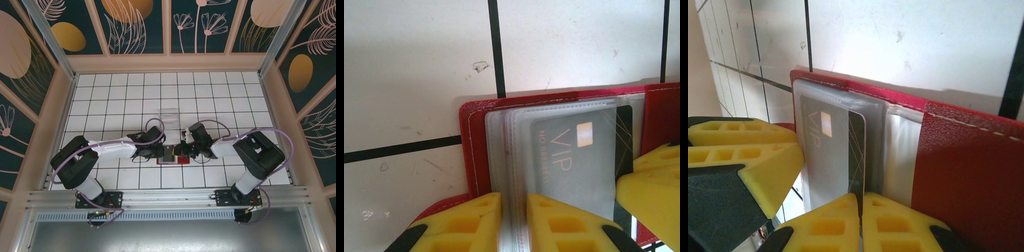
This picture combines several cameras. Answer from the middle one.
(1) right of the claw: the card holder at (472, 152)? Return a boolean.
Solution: false
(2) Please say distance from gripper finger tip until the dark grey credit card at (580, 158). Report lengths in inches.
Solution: 1.5 in, roughly.
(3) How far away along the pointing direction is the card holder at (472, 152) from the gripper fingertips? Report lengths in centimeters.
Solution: It's 0.5 cm.
